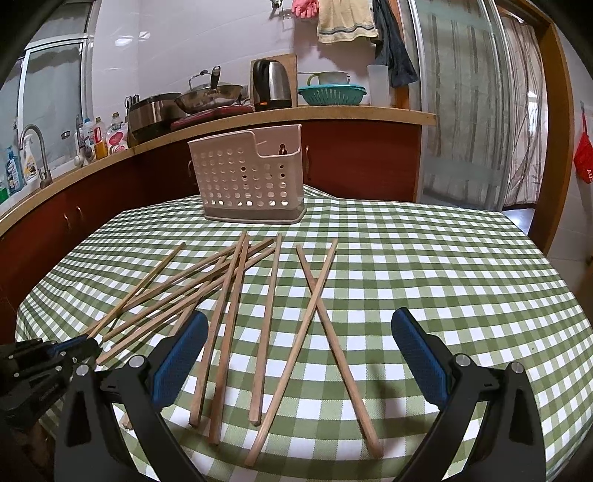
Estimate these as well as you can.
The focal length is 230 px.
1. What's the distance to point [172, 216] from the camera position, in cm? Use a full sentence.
Point [172, 216] sits 43cm from the camera.
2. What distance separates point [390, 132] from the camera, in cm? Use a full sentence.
From the lens, point [390, 132] is about 54cm away.
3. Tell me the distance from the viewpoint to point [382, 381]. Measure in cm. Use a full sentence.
The camera sees point [382, 381] at a depth of 13cm.
